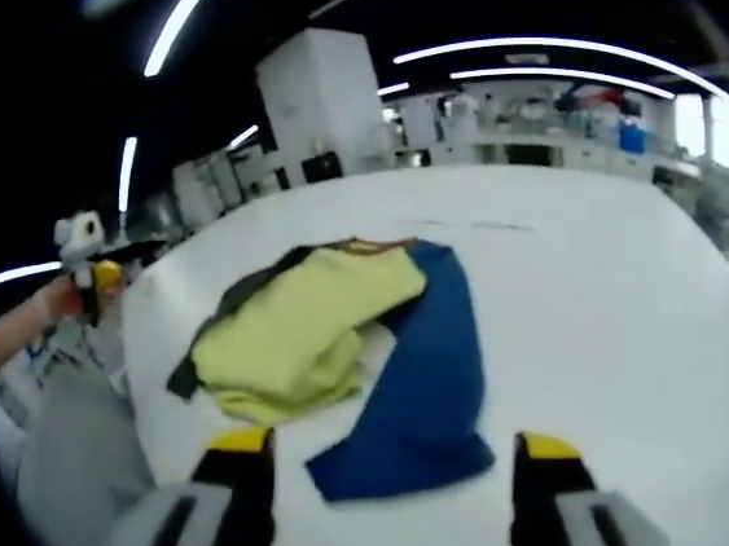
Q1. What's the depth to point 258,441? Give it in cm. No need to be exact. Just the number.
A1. 8

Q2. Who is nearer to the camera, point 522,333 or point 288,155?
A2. point 522,333

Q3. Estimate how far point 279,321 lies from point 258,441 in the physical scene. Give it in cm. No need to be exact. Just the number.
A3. 25

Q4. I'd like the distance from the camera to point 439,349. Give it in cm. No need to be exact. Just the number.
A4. 21

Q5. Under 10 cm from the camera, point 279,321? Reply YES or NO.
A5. NO

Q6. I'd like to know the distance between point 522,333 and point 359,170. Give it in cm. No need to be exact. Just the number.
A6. 300

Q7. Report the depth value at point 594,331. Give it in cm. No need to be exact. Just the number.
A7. 18

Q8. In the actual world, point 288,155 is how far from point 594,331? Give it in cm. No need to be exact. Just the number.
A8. 350

